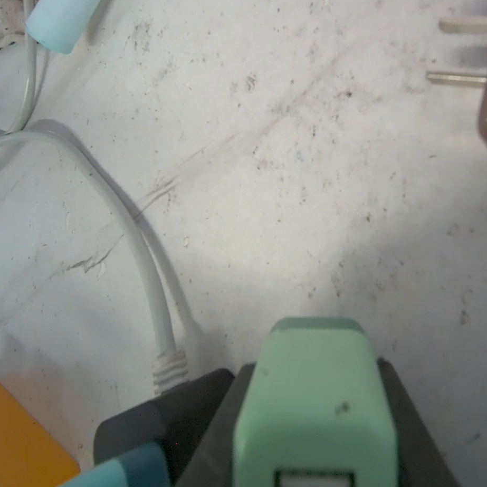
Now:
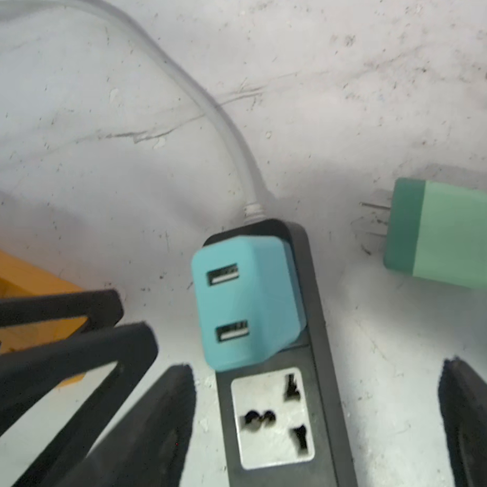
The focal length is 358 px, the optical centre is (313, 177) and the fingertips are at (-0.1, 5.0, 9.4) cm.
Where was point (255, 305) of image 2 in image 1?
out of view
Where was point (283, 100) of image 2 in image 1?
[194, 190]
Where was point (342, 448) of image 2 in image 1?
out of view
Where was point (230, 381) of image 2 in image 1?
out of view
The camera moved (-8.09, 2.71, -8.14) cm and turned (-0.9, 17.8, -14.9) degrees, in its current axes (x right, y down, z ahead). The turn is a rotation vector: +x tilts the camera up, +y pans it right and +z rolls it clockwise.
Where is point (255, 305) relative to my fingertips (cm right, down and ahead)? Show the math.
In image 1: out of view, so can't triangulate
Depth ≈ 12.1 cm
Right of the camera ≈ -2.0 cm
Down from the camera ≈ 4.1 cm
From the fingertips = (right, down, depth) - fingertips = (-2.0, 4.1, 12.1) - (-0.1, 5.0, 9.4) = (-1.9, -0.9, 2.7) cm
Would closing now pinch that exact spot? no
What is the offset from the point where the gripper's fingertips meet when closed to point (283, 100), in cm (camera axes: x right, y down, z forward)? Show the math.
In image 1: (194, 190)
Lens distortion: small
Corrected for the turn = (194, 190) rotated by (0.9, -17.8, 14.9) degrees = (54, 133)
Shift in x = 54 - 283 = -229 px
Pixels from centre = 54 - 313 = -259 px
Depth = (focal length * move right - pixels from centre * move ahead) / shift = (358 * (-8.09) - (-259) * (-8.14)) / (-229) = (-2896.22 - 2108.26) / (-229) = -5004.48 / (-229) = 21.9 cm
Right of the camera ≈ -1.8 cm
Down from the camera ≈ -4.4 cm
From the fingertips = (right, down, depth) - fingertips = (-1.8, -4.4, 21.9) - (-0.1, 5.0, 9.4) = (-1.7, -9.4, 12.5) cm
Would closing now pinch that exact spot? no
